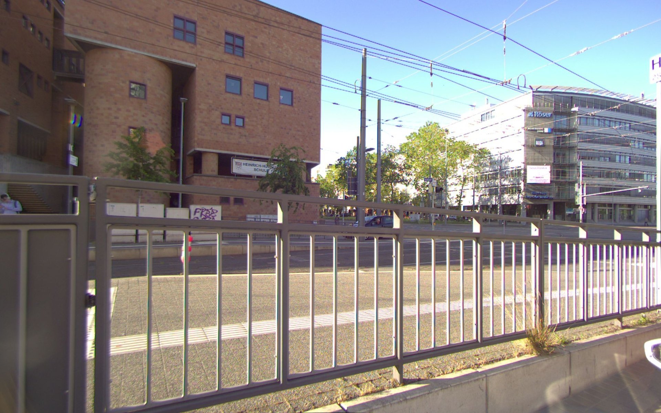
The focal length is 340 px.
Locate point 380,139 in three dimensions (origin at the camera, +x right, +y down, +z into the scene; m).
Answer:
(4.31, -6.00, 30.66)

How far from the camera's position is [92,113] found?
2499 cm

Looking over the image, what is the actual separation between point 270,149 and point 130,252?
56.4 feet

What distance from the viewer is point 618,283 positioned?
5.99 meters

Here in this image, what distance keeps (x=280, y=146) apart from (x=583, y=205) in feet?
220

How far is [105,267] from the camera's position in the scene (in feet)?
26.0

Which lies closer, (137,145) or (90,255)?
(90,255)

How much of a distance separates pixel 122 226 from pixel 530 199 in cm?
7127

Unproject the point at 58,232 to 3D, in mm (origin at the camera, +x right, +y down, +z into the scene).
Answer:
(-9138, 752, 11256)

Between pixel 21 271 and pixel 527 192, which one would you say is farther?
pixel 527 192

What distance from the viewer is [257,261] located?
9.40m

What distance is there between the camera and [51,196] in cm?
2875

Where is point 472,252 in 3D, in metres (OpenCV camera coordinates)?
(4.97, 1.50, 12.11)

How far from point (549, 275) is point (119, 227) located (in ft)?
42.1

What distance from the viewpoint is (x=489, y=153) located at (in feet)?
211

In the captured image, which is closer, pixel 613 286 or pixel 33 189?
pixel 613 286

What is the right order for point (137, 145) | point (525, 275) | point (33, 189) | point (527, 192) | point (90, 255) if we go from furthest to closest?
point (527, 192) → point (33, 189) → point (137, 145) → point (90, 255) → point (525, 275)

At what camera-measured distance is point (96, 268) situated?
7815mm

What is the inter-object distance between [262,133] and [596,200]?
234ft

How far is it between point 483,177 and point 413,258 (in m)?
74.1

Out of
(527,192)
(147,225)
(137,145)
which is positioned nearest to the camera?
(147,225)

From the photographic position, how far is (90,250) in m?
9.23

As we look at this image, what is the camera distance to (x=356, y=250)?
11.9 m
